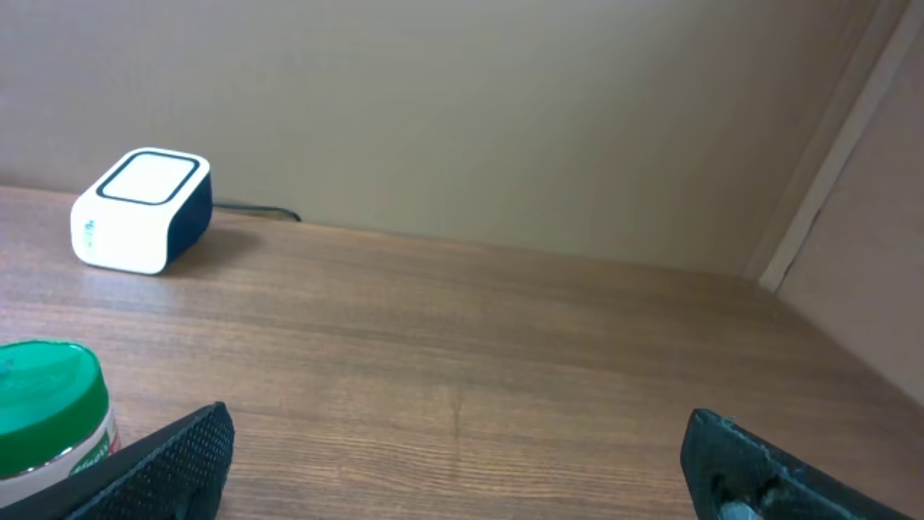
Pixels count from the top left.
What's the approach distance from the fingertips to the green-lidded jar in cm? About 8.0 cm.
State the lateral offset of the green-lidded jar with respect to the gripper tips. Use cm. Left 17.5 cm.
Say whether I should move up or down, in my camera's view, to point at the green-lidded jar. Down.
